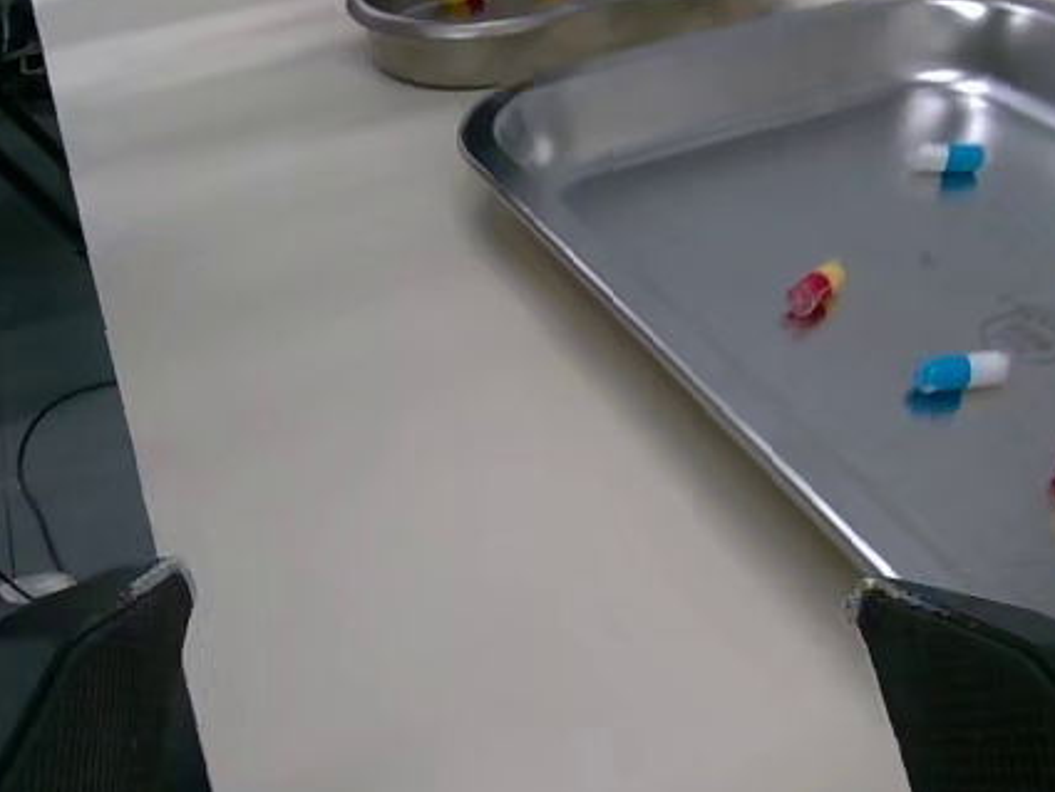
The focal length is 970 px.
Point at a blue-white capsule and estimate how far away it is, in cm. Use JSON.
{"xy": [947, 373], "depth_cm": 21.6}
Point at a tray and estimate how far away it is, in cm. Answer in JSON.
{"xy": [522, 33], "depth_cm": 34.9}
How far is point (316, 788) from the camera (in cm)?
16.1
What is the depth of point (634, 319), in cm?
21.3
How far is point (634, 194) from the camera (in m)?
0.295
